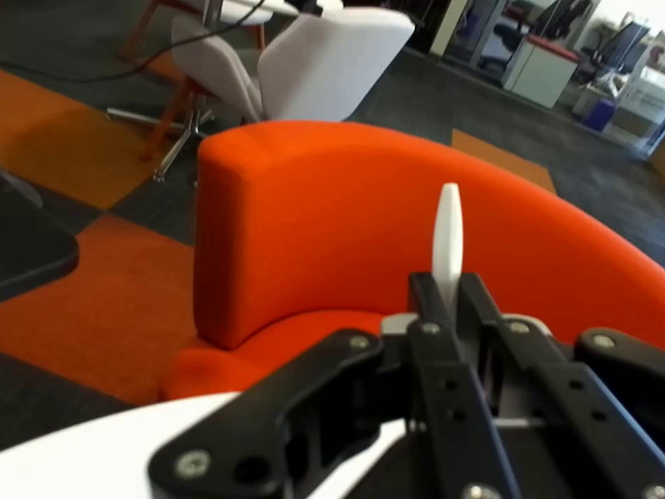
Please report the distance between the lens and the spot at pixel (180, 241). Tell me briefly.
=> The spot at pixel (180, 241) sits 1769mm from the camera.
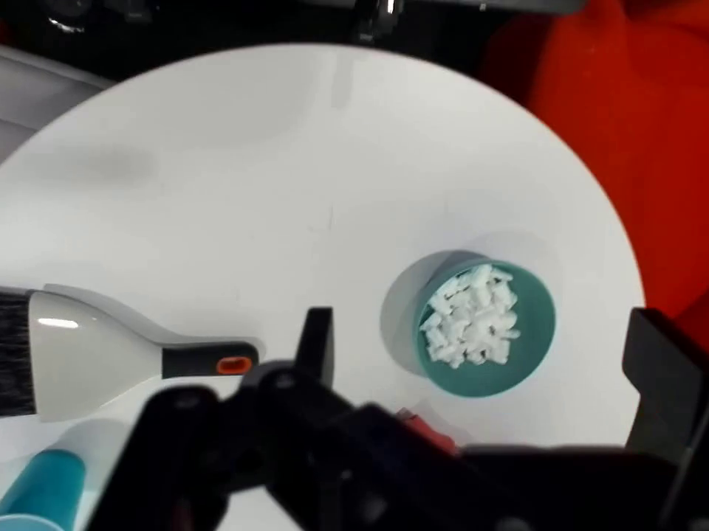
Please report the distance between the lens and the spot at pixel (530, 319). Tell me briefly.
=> The spot at pixel (530, 319) sits 687mm from the camera.
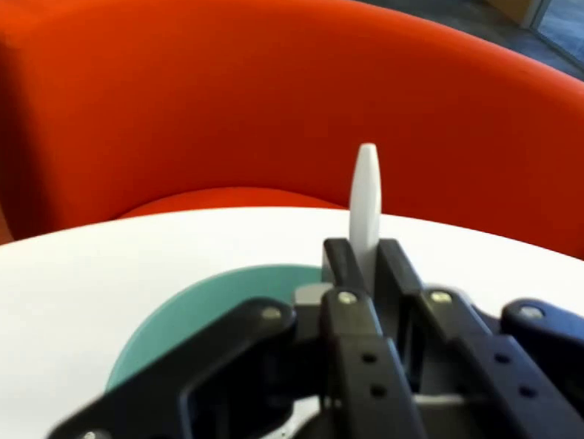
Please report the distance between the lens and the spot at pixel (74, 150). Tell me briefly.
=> The spot at pixel (74, 150) sits 746mm from the camera.
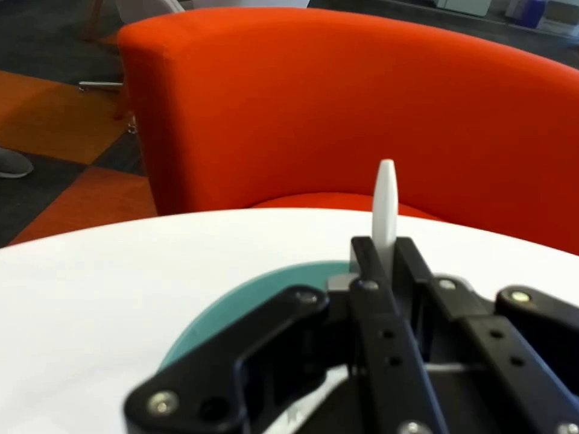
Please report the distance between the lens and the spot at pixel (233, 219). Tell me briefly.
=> The spot at pixel (233, 219) sits 355mm from the camera.
